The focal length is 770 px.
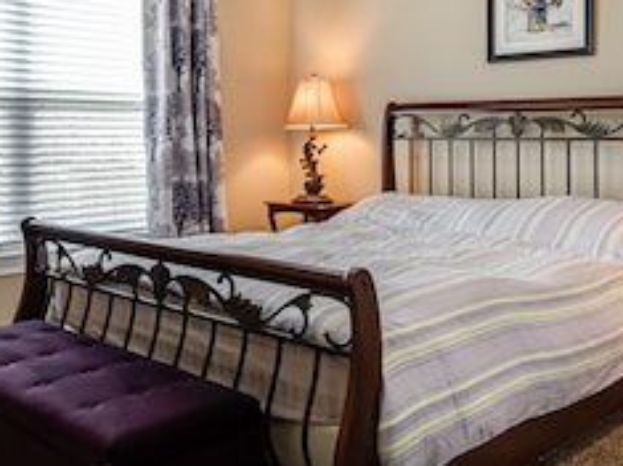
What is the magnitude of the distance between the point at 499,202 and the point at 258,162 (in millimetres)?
1824

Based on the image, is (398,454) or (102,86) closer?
(398,454)

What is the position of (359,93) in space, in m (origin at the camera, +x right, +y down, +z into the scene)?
(0.29, -0.87, 4.65)

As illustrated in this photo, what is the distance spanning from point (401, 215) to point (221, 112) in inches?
54.7

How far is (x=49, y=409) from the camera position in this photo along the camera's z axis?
1861 mm

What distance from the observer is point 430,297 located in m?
2.10

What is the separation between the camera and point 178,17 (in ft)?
13.6

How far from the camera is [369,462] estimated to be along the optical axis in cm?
179

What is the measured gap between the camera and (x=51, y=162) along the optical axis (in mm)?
3910

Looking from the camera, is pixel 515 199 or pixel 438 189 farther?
pixel 438 189

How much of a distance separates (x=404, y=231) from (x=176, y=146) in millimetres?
1418

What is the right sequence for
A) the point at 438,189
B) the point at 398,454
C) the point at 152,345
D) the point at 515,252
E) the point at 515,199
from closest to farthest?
the point at 398,454
the point at 152,345
the point at 515,252
the point at 515,199
the point at 438,189

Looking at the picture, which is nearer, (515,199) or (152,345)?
(152,345)

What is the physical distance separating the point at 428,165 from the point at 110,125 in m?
1.79

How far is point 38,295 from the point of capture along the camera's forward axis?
114 inches

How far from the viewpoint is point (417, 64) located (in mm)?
4356

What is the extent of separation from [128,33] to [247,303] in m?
2.60

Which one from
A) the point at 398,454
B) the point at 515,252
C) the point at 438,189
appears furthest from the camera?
the point at 438,189

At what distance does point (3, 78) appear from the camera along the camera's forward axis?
3.67 metres

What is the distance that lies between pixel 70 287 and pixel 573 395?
1.72 meters

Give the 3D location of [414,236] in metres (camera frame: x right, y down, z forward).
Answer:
(0.45, 0.00, 3.44)

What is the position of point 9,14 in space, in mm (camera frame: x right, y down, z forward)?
(-1492, -1085, 3663)

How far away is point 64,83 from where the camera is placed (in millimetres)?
3917
